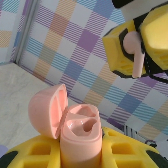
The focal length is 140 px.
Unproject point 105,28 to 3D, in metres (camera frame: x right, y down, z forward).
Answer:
(0.101, -0.265, 0.659)

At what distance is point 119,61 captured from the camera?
0.364 feet

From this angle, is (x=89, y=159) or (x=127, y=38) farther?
(x=127, y=38)

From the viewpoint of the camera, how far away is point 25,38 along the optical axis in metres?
0.758

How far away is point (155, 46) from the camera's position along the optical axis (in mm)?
90

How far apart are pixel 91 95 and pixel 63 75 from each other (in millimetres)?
197

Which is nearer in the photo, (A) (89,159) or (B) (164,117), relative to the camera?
(A) (89,159)

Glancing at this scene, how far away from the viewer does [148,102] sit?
2.303ft

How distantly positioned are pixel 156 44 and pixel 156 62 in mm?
30

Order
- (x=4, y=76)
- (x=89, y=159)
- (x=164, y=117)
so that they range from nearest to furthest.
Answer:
(x=89, y=159) → (x=4, y=76) → (x=164, y=117)

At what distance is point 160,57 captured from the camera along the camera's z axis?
0.104 m

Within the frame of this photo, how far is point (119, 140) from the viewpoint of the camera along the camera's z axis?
70 mm

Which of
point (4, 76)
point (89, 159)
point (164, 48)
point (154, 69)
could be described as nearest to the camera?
point (89, 159)

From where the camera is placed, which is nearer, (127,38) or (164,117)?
(127,38)

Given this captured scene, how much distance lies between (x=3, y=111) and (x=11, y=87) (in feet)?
0.501

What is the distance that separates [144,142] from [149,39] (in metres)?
0.747

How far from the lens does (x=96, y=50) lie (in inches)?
27.47

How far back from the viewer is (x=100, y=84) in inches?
29.20

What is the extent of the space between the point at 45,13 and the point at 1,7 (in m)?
0.216

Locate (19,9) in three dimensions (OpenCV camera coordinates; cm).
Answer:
(-31.4, -36.3, 65.4)

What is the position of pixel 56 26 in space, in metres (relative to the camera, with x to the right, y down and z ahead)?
(-0.145, -0.301, 0.718)

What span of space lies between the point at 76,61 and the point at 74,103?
0.228 metres

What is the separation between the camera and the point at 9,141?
0.383 metres
